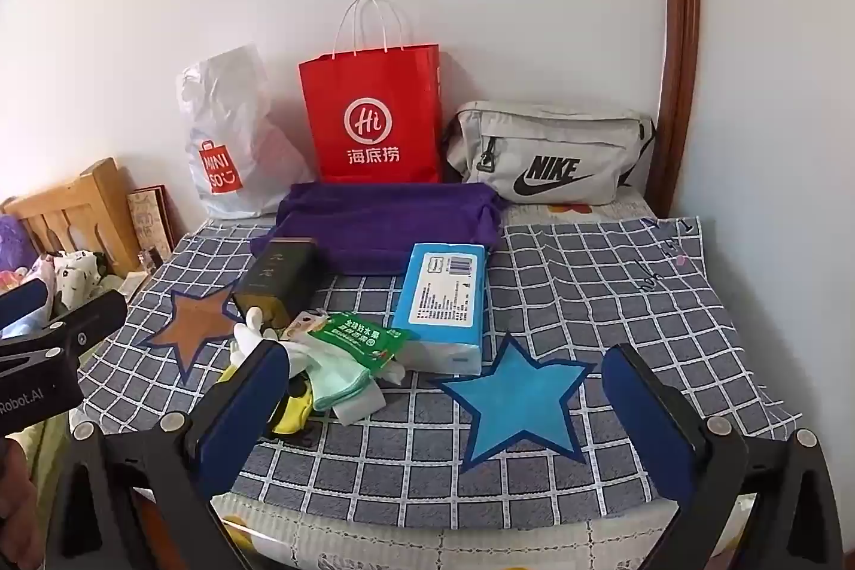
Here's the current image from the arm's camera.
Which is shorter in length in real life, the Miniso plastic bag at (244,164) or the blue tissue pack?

The blue tissue pack

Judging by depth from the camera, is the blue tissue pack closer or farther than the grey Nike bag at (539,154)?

Closer

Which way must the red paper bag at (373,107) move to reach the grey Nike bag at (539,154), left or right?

Right

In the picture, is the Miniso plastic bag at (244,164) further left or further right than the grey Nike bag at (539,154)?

Left

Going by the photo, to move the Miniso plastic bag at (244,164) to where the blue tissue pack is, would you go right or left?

Right

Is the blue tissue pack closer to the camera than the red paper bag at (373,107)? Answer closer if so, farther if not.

Closer

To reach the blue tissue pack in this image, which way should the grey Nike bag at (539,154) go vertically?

Down

